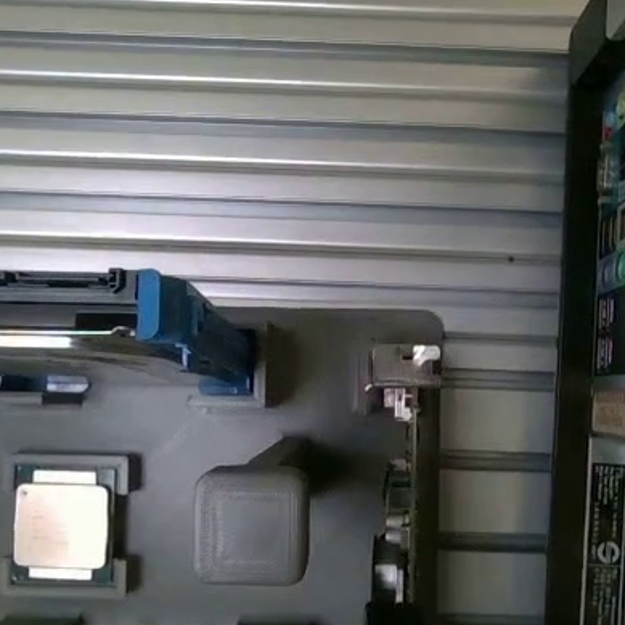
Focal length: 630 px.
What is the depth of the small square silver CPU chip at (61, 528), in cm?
27.9
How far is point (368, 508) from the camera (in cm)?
29.7
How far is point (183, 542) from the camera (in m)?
0.29
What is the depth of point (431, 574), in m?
0.30
